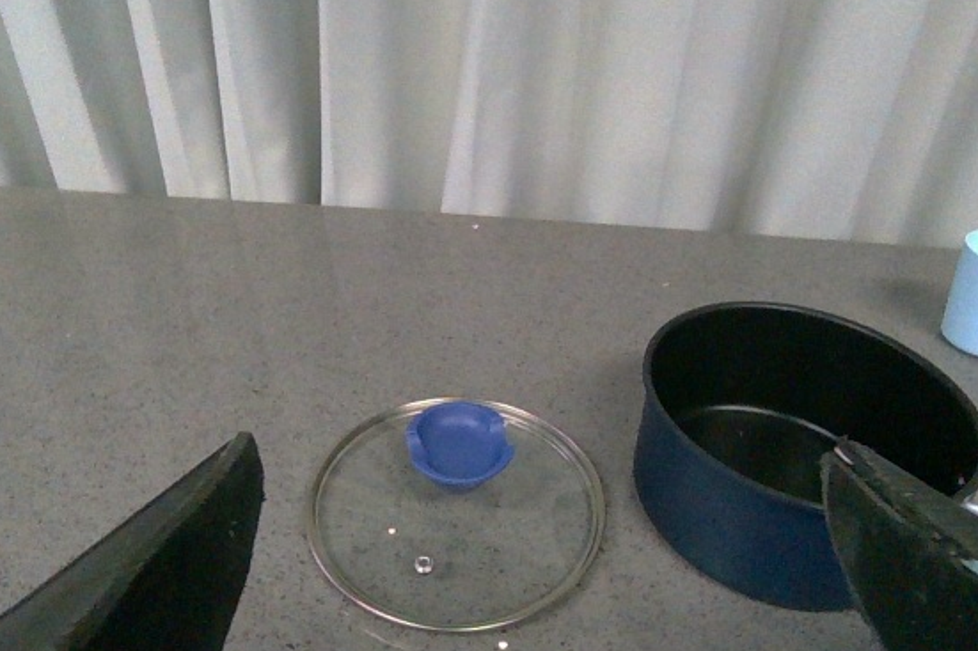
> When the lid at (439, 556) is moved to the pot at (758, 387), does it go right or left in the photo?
right
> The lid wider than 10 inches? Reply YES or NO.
NO
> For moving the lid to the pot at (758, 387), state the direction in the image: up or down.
up
